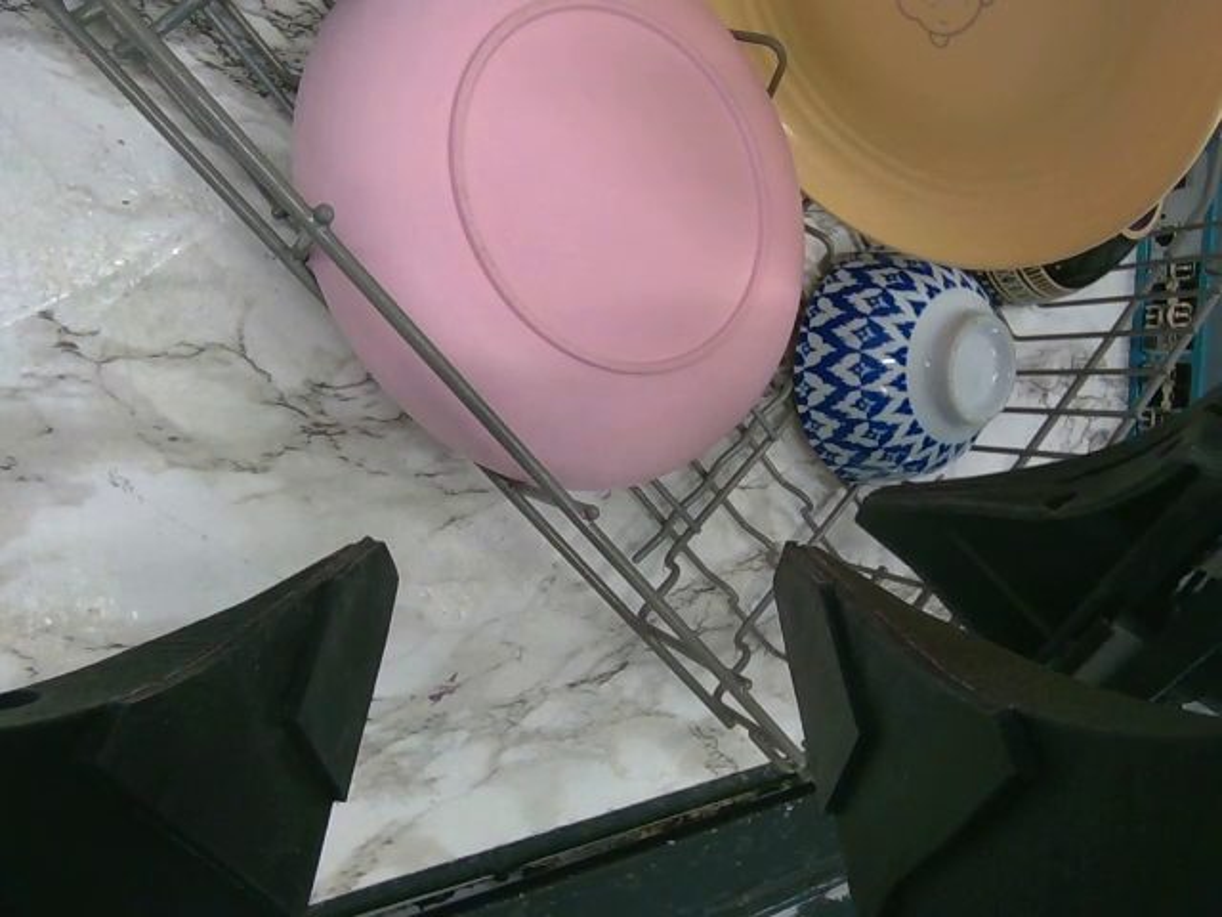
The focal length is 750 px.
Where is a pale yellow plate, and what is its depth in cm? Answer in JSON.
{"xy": [974, 132], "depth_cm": 26.7}
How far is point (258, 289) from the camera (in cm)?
25.0
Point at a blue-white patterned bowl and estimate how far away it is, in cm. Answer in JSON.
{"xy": [905, 348], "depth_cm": 31.9}
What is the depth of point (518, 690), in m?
0.316
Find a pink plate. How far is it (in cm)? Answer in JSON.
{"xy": [558, 176], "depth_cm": 23.3}
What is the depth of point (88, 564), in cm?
23.7
